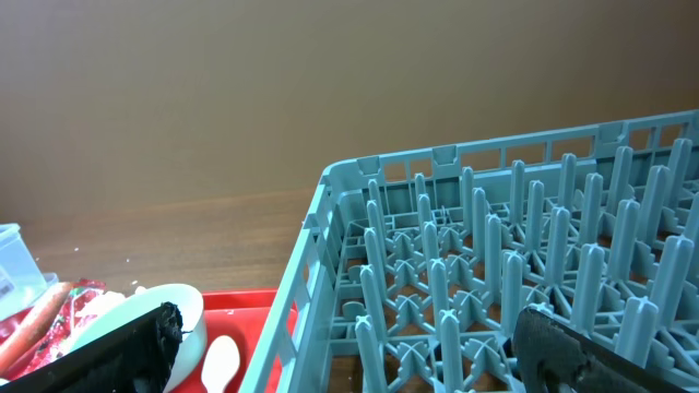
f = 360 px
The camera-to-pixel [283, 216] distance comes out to 0.583 m.
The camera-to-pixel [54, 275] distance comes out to 0.523 m.
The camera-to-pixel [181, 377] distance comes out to 0.308 m.
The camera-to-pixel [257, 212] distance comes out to 0.616 m.
